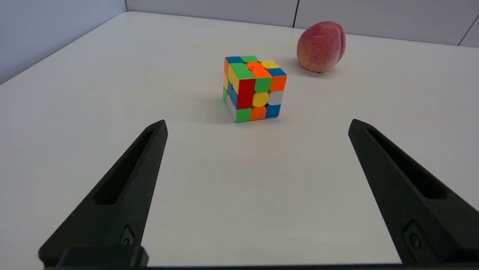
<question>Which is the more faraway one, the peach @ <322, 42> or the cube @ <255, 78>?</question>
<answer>The peach is farther.</answer>
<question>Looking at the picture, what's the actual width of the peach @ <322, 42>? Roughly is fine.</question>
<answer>It's about 73 millimetres across.</answer>
